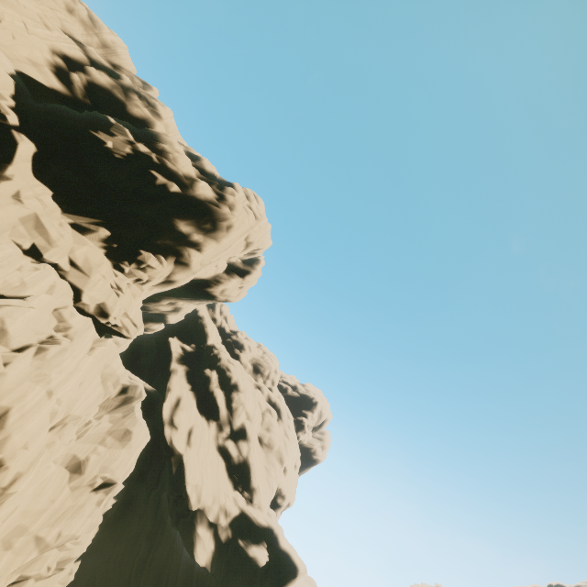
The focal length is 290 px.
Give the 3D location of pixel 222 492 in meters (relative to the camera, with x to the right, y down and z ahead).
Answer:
(-6.39, 17.85, 26.39)

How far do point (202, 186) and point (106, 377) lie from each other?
14479mm

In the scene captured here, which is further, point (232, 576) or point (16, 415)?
point (232, 576)

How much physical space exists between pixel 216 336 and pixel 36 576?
3300cm

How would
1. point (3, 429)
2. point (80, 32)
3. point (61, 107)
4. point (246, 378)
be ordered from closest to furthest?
point (3, 429), point (61, 107), point (80, 32), point (246, 378)

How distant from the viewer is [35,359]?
11531 millimetres

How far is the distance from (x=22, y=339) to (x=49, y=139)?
473 inches

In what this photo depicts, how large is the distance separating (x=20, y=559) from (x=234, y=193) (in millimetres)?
26263

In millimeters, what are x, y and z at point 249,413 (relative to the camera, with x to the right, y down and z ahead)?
(-5450, 14974, 36719)

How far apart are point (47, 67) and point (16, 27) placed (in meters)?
2.24

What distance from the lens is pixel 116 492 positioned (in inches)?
771

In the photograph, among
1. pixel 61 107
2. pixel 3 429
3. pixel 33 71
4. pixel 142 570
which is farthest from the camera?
pixel 142 570

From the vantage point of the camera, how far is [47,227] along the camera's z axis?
1477 cm

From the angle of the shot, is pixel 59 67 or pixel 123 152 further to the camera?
pixel 59 67

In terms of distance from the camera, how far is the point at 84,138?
17547 mm

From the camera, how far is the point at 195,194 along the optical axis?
22.0 m

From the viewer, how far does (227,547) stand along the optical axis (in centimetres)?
2439

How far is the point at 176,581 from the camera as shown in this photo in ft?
74.9

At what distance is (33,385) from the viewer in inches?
459

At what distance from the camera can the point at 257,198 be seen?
98.0ft

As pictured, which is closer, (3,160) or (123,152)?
(3,160)

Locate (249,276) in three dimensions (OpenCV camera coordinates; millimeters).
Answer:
(-4959, -1892, 32719)

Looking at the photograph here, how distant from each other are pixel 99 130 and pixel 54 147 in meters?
2.86
